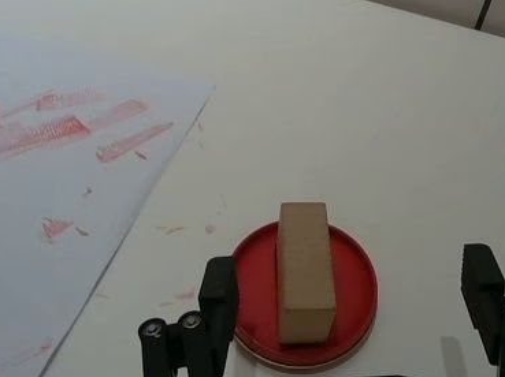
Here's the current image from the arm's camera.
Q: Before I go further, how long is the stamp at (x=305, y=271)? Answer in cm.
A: 5.3 cm
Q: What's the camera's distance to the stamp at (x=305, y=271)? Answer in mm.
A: 194 mm
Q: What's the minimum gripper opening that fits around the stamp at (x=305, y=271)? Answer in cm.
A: 2.0 cm
